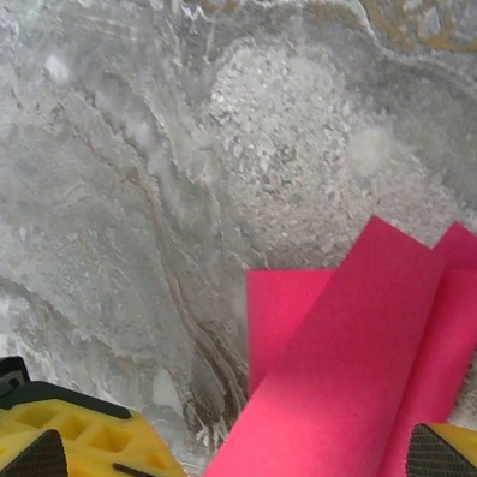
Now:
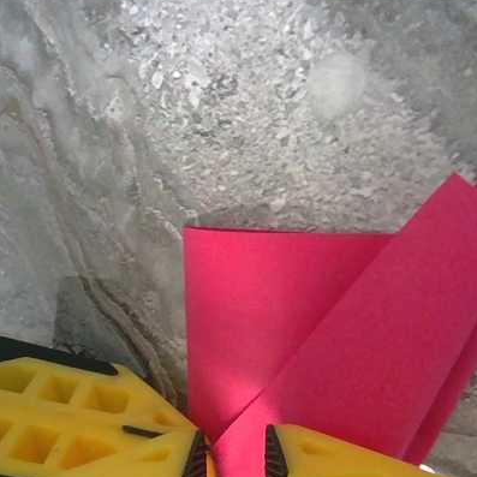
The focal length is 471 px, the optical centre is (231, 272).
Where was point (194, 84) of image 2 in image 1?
[263, 153]
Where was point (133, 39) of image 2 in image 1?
[220, 120]
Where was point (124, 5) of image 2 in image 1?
[214, 96]
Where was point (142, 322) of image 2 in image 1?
[224, 347]
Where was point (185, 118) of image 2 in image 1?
[257, 180]
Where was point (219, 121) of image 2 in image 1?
[282, 182]
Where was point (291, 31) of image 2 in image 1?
[334, 111]
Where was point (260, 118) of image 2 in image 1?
[312, 178]
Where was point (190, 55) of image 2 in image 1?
[261, 131]
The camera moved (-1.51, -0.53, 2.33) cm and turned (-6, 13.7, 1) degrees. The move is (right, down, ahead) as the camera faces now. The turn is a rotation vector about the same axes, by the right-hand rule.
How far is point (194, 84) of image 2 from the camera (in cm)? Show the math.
In image 1: (263, 153)
Lens distortion: small
Without the rotation = (263, 153) rotated by (6, -13.7, -1) degrees = (146, 97)
Parallax in x = 146 − 194 = -48 px
Pixels from centre = 146 − 231 = -85 px
Depth = (focal length × move right − pixels from centre × move ahead) ÷ parallax = (471 × (-1.51) − (-85) × 2.33) ÷ (-48) = (-711.21 − (-198.05)) ÷ (-48) = -513.16 ÷ (-48) = 10.7 cm
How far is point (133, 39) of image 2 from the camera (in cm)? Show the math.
In image 1: (220, 120)
Lens distortion: small
Without the rotation = (220, 120) rotated by (6, -13.7, -1) degrees = (98, 58)
Parallax in x = 98 − 133 = -35 px
Pixels from centre = 98 − 231 = -133 px
Depth = (focal length × move right − pixels from centre × move ahead) ÷ parallax = (471 × (-1.51) − (-133) × 2.33) ÷ (-35) = (-711.21 − (-309.89)) ÷ (-35) = -401.32 ÷ (-35) = 11.5 cm
